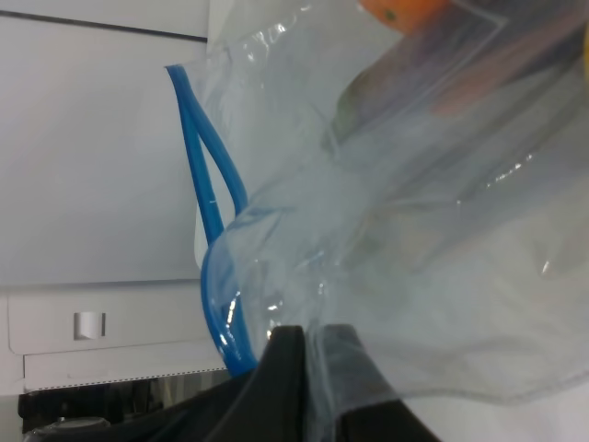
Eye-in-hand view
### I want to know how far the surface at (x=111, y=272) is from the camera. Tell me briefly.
Approximately 912 millimetres.

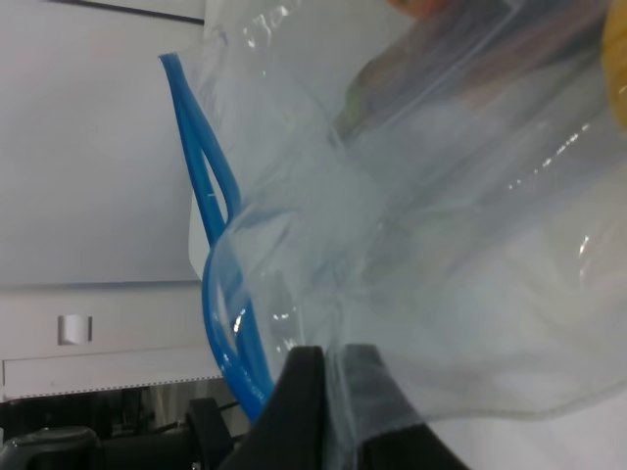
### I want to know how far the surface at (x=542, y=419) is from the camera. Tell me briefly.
Approximately 102 millimetres.

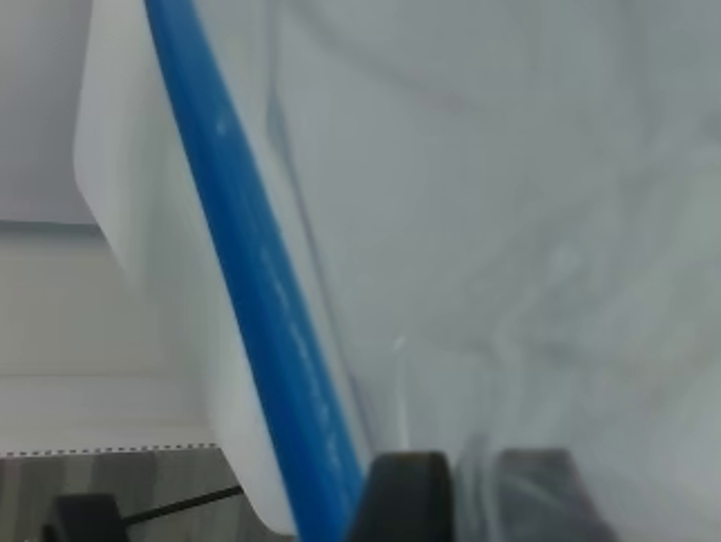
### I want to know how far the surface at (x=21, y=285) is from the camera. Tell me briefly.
Approximately 1413 millimetres.

